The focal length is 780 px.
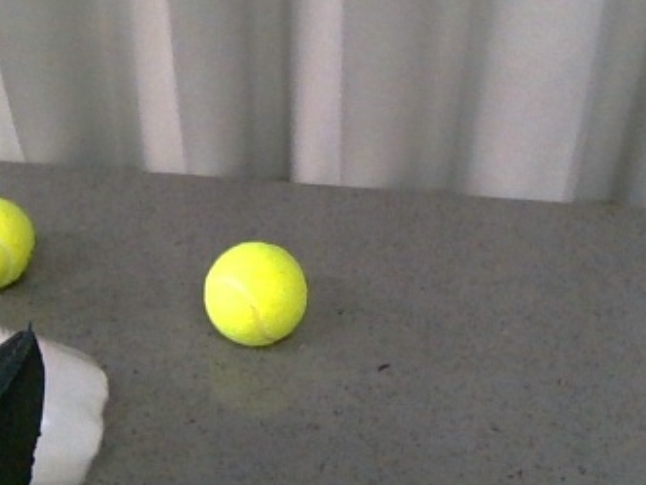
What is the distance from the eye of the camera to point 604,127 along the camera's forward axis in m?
0.666

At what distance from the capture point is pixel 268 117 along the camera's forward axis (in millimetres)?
697

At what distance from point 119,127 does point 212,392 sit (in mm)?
337

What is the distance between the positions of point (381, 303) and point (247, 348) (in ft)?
0.346

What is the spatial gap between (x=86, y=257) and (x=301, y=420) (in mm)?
236

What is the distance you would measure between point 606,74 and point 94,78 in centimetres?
45.0

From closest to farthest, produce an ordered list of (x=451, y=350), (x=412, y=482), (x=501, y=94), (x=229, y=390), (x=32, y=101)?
(x=412, y=482)
(x=229, y=390)
(x=451, y=350)
(x=501, y=94)
(x=32, y=101)

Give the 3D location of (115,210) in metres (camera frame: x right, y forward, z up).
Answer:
(-0.179, 0.659, 0.028)

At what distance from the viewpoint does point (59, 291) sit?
56.3 centimetres

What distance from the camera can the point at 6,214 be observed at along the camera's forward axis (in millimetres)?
550

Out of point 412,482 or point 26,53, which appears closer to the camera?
point 412,482

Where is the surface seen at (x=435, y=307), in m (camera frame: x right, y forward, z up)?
(0.080, 0.561, -0.046)

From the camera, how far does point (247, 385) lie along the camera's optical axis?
19.40 inches

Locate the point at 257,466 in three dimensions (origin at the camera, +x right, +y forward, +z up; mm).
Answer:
(-37, 441, -125)

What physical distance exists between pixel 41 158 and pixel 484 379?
1.526 feet

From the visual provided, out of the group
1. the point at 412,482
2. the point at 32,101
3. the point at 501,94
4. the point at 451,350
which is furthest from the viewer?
the point at 32,101

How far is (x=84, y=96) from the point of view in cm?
71.0

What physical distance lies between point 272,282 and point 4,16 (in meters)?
0.349

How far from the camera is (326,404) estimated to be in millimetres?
481

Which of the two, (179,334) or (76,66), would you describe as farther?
(76,66)

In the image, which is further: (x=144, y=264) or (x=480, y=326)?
(x=144, y=264)

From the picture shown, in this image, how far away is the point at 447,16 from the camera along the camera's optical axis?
62.0 centimetres

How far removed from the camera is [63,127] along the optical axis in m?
0.717
